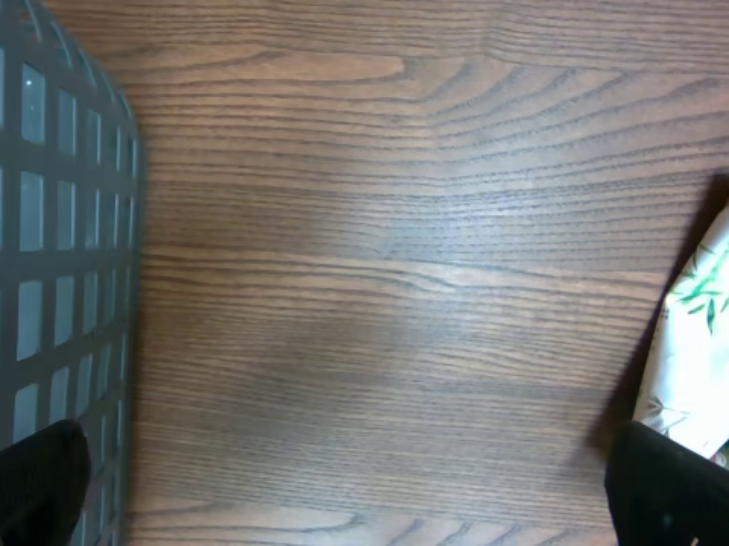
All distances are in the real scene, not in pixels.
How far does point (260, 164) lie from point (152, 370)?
0.149 meters

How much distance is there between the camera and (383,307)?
12.18 inches

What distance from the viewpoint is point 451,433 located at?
314 mm

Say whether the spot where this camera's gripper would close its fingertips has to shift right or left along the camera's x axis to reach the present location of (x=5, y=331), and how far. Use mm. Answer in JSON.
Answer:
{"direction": "left", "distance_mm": 109}

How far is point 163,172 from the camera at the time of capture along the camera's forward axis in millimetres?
303

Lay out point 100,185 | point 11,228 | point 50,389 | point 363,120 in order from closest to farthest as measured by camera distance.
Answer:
point 11,228, point 50,389, point 100,185, point 363,120

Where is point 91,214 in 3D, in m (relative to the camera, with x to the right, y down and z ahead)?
(-0.122, -0.026, 0.214)

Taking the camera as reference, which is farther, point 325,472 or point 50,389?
point 325,472

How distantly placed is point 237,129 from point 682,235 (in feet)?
0.922

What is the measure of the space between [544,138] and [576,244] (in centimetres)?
6.8

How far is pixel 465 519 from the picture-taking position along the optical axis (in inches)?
12.49

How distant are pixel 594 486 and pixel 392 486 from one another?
0.245 m

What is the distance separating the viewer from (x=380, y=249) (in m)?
0.307

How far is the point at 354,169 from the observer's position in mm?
305

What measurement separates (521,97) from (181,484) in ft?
1.068

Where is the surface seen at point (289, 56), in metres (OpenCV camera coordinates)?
(-0.046, -0.133, 0.301)

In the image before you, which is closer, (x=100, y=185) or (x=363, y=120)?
(x=100, y=185)

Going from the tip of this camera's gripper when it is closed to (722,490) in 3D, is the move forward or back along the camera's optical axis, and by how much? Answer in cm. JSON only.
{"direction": "back", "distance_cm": 2.6}

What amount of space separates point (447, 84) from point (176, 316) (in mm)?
222

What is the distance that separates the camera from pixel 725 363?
28.0 cm

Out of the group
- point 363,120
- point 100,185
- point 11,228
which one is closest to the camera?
point 11,228

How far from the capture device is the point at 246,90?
11.86 inches

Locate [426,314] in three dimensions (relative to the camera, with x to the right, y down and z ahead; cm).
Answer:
(3.8, 2.6, 31.0)

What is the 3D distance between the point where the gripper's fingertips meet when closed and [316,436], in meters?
0.231

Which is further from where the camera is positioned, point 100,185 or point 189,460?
point 189,460

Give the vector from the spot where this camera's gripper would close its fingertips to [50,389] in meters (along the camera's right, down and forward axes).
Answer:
(-0.115, 0.011, 0.087)

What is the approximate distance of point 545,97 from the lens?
304 mm
